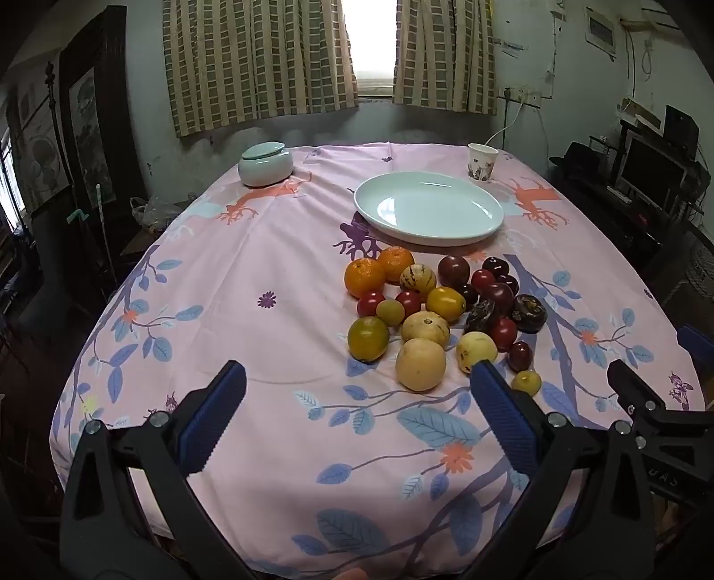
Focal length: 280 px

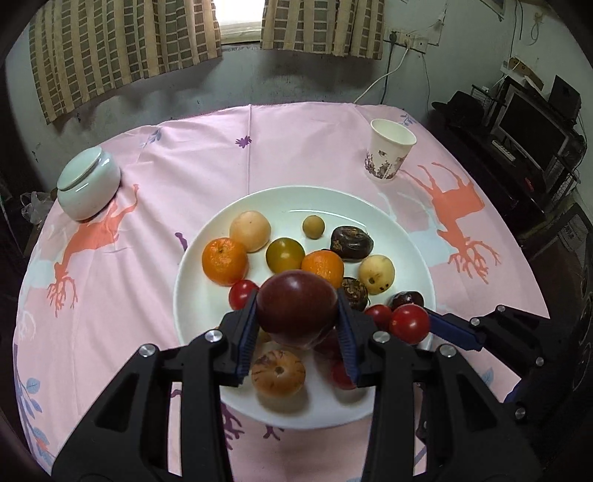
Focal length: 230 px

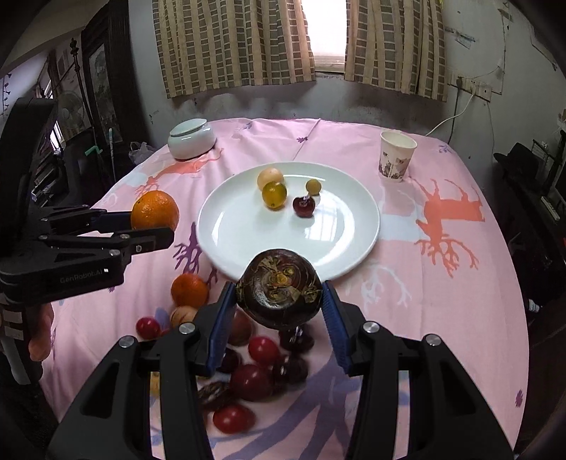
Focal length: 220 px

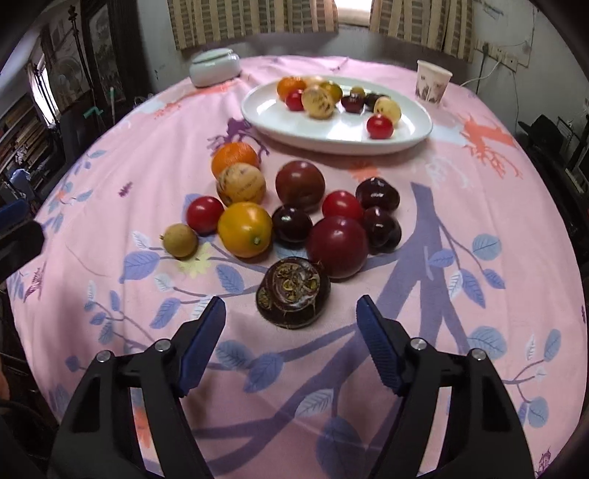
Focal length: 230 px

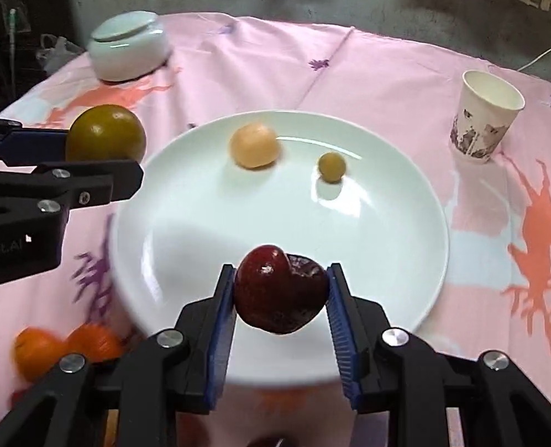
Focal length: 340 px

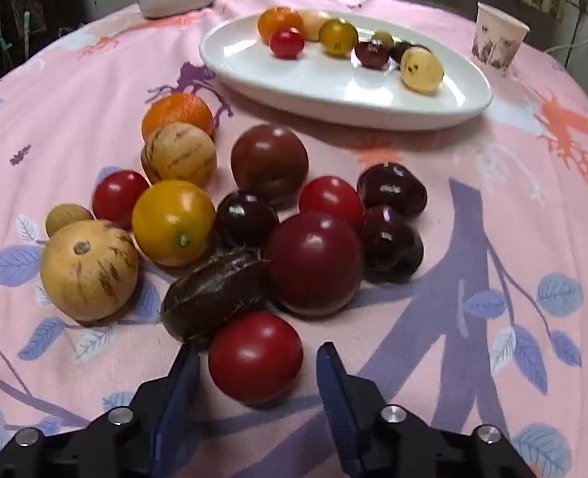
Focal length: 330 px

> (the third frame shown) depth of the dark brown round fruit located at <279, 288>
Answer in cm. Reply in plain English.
It's about 10.7 centimeters away.
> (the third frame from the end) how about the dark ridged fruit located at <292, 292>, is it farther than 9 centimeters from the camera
Yes
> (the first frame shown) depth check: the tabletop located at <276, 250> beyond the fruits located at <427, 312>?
Yes
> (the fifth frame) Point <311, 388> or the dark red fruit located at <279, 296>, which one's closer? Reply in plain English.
The closer one is the dark red fruit located at <279, 296>.
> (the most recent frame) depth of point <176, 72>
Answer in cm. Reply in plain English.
The depth is 27.6 centimeters.
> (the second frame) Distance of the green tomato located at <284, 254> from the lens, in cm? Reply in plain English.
Estimated at 21.1 centimeters.
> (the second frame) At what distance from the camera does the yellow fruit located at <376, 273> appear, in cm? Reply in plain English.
20.4 centimeters from the camera.
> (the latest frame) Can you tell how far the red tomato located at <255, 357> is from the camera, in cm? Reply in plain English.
About 9.9 centimeters.
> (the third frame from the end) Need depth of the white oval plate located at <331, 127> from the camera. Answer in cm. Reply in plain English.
It's roughly 25.6 centimeters from the lens.
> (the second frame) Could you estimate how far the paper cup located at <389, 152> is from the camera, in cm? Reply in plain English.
Looks like 28.3 centimeters.
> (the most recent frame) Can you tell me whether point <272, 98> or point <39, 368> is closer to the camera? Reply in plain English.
Point <39, 368> is closer to the camera.
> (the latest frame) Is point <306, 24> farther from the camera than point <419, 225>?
Yes
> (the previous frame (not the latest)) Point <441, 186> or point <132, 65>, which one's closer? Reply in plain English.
It's point <441, 186>.
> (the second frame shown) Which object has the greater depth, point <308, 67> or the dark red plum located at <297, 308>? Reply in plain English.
I think point <308, 67>.
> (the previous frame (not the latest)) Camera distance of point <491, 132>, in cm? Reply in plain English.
27.6 centimeters.
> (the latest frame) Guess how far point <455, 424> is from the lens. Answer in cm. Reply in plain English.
10.6 centimeters or so.
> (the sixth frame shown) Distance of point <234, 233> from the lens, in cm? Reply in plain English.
About 13.6 centimeters from the camera.
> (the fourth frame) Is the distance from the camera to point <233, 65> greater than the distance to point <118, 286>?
Yes
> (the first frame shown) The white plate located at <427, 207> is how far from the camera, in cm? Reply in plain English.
I'd say 46.3 centimeters.
